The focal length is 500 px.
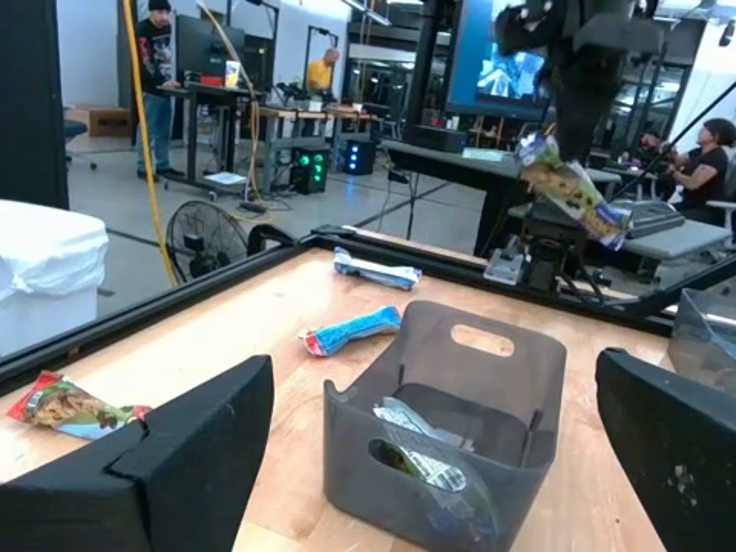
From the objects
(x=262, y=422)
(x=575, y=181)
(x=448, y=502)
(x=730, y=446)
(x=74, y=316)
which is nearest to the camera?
(x=730, y=446)

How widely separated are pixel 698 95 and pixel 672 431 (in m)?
5.51

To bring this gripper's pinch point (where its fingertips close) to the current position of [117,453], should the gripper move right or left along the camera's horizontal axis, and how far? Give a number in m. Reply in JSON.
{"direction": "left", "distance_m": 0.047}

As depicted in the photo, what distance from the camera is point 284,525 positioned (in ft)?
0.98

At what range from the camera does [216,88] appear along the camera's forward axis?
13.265 feet

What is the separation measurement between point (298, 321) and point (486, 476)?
1.110ft

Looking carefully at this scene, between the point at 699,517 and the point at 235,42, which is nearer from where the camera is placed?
the point at 699,517

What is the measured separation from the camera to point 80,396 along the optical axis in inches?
13.74

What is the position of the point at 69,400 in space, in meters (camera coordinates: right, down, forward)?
(-0.206, 0.086, 0.346)

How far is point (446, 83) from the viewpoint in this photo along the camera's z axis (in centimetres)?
119.0

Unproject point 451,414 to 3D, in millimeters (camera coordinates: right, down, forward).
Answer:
(73, 122, 431)

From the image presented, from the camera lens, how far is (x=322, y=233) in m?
0.85

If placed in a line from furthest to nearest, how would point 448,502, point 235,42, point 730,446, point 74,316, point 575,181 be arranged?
point 235,42 → point 74,316 → point 575,181 → point 448,502 → point 730,446

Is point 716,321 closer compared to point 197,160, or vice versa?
point 716,321

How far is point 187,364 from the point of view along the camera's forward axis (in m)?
0.45

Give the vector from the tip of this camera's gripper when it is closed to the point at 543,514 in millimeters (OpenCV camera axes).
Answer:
(108, 145, 228)

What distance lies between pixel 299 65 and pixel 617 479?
17.111ft

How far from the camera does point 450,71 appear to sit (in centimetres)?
117.9

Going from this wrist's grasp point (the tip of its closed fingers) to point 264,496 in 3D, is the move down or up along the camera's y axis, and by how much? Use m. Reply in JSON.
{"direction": "down", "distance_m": 0.121}

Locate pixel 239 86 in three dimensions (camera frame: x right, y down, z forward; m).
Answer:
(-1.103, -1.634, 4.333)

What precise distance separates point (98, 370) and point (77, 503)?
418 mm

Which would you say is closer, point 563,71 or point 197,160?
point 563,71

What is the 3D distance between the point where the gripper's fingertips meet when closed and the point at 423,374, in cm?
36.6

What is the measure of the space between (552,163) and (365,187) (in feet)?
15.53

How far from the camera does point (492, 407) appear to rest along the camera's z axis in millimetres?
448

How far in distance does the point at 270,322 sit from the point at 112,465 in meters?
0.49

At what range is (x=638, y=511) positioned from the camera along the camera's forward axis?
1.148ft
